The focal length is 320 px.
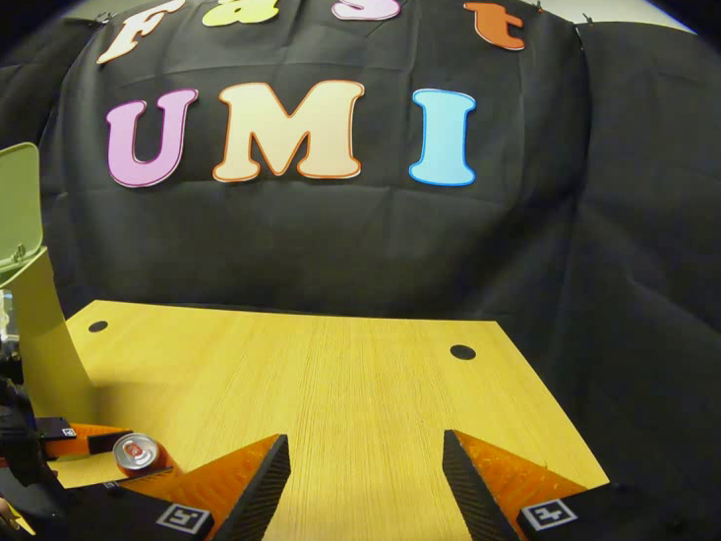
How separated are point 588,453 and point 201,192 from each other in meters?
0.979

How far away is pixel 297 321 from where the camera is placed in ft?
2.230

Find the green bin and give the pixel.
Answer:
(47, 347)

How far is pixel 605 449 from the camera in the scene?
591 mm

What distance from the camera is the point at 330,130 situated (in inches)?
27.36

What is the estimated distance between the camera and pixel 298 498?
26.5 cm

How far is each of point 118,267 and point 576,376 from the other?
138.4cm

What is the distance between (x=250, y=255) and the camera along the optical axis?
2.476 ft

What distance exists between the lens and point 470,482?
89mm

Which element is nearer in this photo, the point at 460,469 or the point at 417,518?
the point at 460,469

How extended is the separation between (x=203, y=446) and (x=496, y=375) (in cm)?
50.4

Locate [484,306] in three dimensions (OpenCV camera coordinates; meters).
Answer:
(0.337, 0.100, 0.832)

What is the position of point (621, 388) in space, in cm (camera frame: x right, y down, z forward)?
(71.3, 31.4, 60.7)

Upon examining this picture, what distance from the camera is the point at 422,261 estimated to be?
786 mm

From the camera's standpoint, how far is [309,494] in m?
0.273

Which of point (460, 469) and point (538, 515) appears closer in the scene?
point (538, 515)

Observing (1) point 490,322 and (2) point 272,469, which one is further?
(1) point 490,322

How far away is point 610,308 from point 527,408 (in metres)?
0.497
